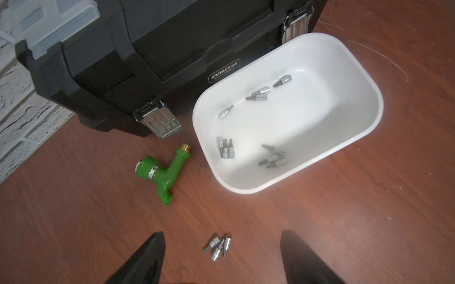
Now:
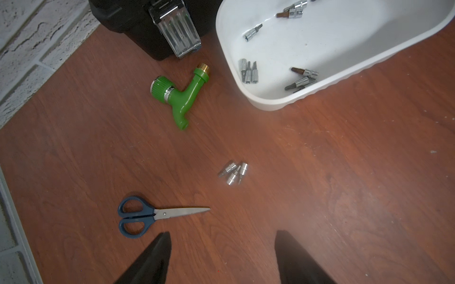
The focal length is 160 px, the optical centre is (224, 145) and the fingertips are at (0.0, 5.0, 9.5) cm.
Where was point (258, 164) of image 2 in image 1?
[241, 236]
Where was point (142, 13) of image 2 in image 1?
[126, 116]
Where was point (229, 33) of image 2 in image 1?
[205, 119]
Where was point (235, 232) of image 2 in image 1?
out of view
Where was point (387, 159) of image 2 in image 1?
[353, 227]
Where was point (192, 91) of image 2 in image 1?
[175, 169]
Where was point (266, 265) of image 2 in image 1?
out of view
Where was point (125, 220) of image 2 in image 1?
out of view
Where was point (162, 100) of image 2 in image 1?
[147, 178]
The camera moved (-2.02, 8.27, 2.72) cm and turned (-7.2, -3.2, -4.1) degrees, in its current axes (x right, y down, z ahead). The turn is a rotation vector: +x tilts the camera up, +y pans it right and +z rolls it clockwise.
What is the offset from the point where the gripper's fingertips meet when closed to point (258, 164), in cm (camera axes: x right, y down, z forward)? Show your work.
In image 1: (241, 236)
Lens distortion: small, but non-square pixels can throw off triangulation
Estimated depth ≈ 25.5 cm
Right of the camera ≈ 5.5 cm
Down from the camera ≈ 2.8 cm
Offset = (right, down, depth) − fingertips = (5.5, 2.8, 25.5) − (0.0, 5.0, 9.5) = (5.5, -2.2, 16.0) cm
If I closed now, would that point be between the fingertips? no
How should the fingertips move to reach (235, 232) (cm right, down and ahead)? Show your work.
In image 1: out of view, so can't triangulate
Estimated depth ≈ 25.3 cm
Right of the camera ≈ 1.8 cm
Down from the camera ≈ 12.9 cm
Offset = (right, down, depth) − fingertips = (1.8, 12.9, 25.3) − (0.0, 5.0, 9.5) = (1.8, 7.9, 15.8) cm
If I closed now, would that point be between the fingertips? no
